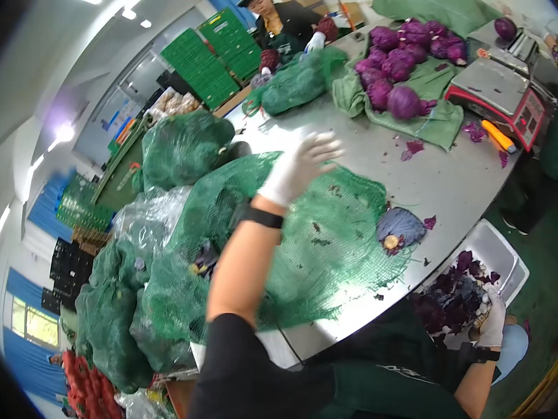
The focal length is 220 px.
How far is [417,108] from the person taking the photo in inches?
18.70

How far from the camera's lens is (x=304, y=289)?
1.528 ft

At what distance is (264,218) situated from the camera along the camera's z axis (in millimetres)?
332

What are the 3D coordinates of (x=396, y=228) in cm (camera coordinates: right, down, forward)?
(25.5, 4.3, 41.7)

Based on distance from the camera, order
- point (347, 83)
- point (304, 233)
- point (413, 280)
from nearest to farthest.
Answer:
1. point (413, 280)
2. point (304, 233)
3. point (347, 83)

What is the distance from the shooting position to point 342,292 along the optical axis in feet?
1.385

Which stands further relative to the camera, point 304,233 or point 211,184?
point 211,184

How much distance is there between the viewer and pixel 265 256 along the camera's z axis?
1.097 ft

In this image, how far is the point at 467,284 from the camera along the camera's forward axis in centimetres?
75.1

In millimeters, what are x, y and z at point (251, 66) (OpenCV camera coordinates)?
(-339, -1614, 2023)

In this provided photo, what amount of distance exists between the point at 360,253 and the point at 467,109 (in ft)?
1.874

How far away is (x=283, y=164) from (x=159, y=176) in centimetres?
70.1

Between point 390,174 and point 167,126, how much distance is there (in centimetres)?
80.9

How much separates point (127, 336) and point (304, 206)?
0.989 m

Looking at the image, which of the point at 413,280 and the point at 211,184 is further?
the point at 211,184

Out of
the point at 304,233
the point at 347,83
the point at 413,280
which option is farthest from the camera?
the point at 347,83

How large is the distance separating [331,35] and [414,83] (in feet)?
2.289

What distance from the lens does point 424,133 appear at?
18.80 inches

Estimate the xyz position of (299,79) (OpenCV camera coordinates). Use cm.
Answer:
(7.9, -54.2, 77.8)

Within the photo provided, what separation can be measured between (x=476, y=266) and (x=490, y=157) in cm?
85.5

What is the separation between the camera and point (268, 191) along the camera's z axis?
1.106ft

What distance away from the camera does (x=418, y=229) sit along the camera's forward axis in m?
0.381
